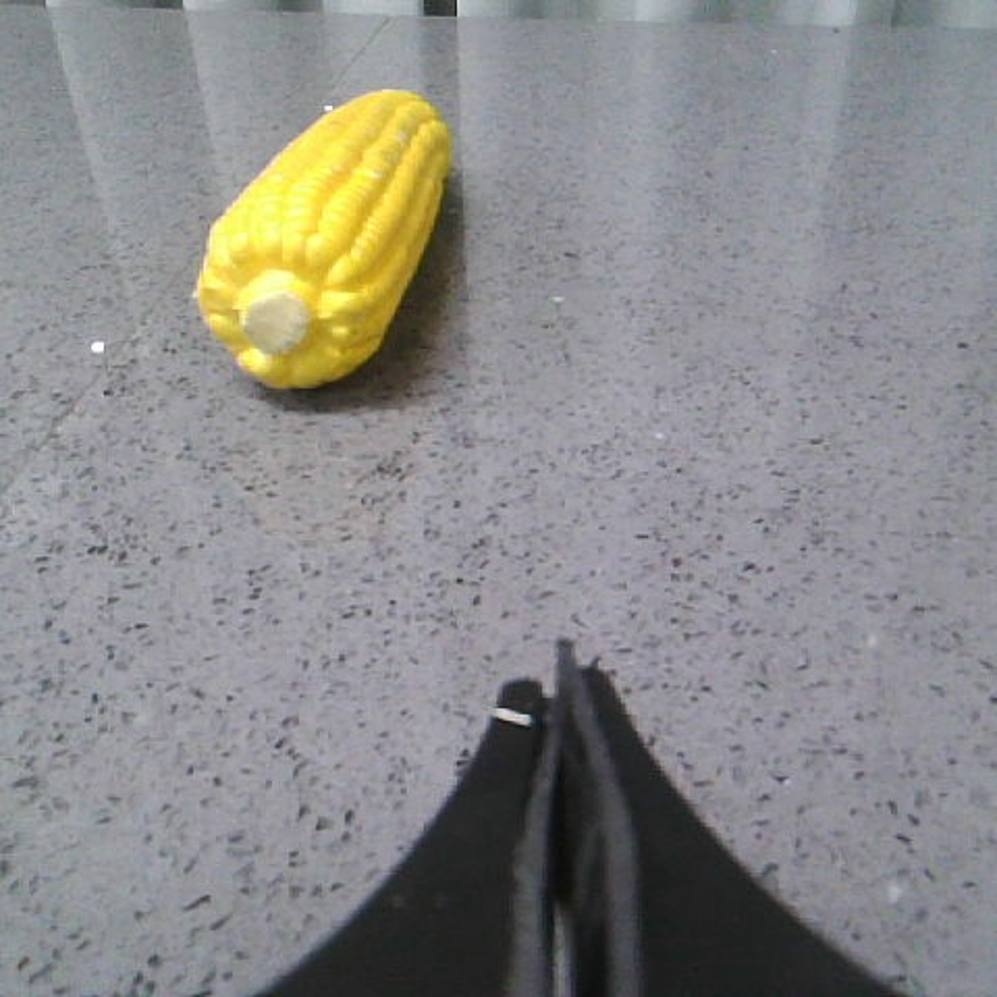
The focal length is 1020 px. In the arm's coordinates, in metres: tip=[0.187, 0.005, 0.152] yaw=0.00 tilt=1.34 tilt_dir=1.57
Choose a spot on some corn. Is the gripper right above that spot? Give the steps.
Corn: pixel (314, 250)
Spot straight below the gripper: (576, 977)
Gap right in the picture ≈ -0.055 m
Gap up in the picture ≈ 0.147 m
Picture right, in the arm's axes = (cos(yaw), sin(yaw)) = (cos(0.00), sin(0.00)) = (1.000, 0.000)
Picture up, in the arm's axes = (-sin(yaw), cos(yaw)) = (0.000, 1.000)
Move = gap right · picture right + gap up · picture up = -0.055 · (1.000, 0.000) + 0.147 · (0.000, 1.000) = (-0.055, 0.147) m
Target = tip + move = (0.187, 0.005) + (-0.055, 0.147) = (0.132, 0.152) m
Distance to move = √((-0.055)² + 0.147²) = 0.157 m
Lined up (within 0.02 m)? 0.157 ≥ 0.02, so no
